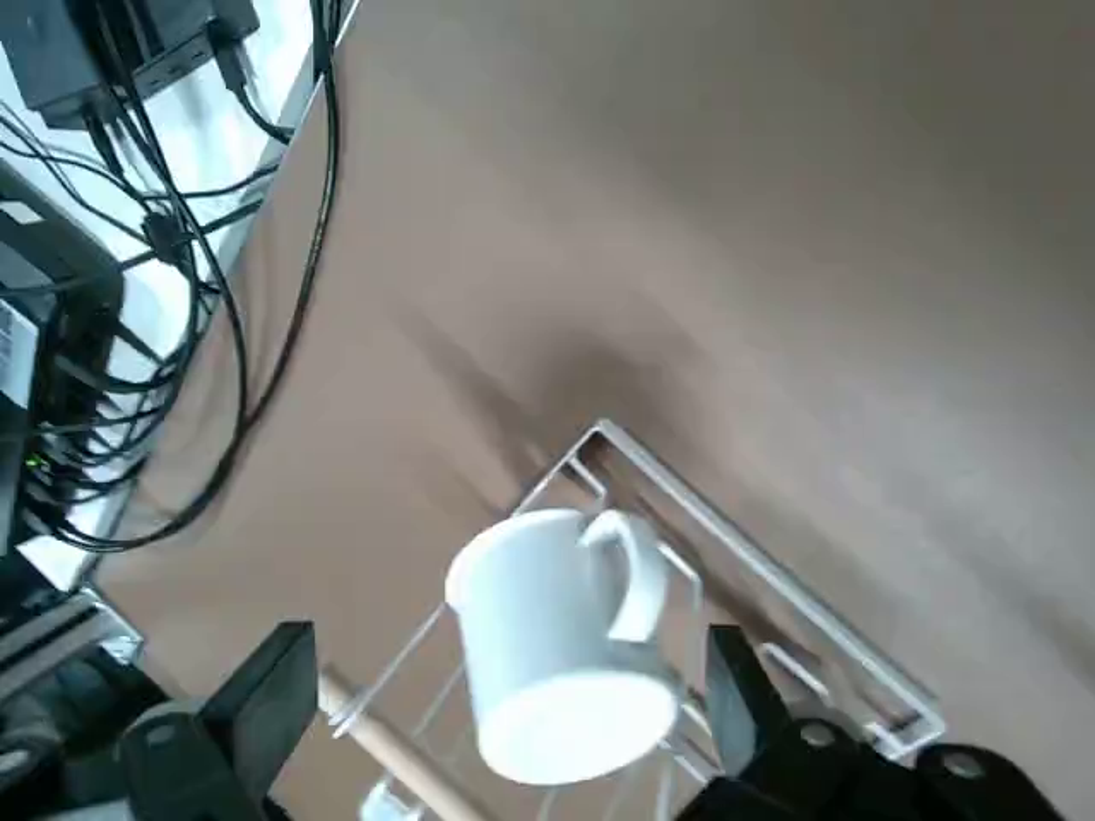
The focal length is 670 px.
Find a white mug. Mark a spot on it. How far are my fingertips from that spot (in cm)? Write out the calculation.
Where the fingertips would meet: at (515, 634), depth ≈ 15.6 cm
White mug: at (572, 685), depth ≈ 19.0 cm
Ahead = object depth - fingertip depth = 19.0 - 15.6 = 3.4 cm
Right of the fingertips ≈ 1.5 cm
Down from the fingertips ≈ 2.6 cm
Total distance = √(ahead² + right² + down²) = √(3.4² + 1.5² + 2.6²) = 4.5 cm
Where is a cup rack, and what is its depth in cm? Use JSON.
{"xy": [438, 794], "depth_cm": 21.5}
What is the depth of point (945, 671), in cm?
31.8
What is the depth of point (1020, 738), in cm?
31.6
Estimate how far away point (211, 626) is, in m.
0.520
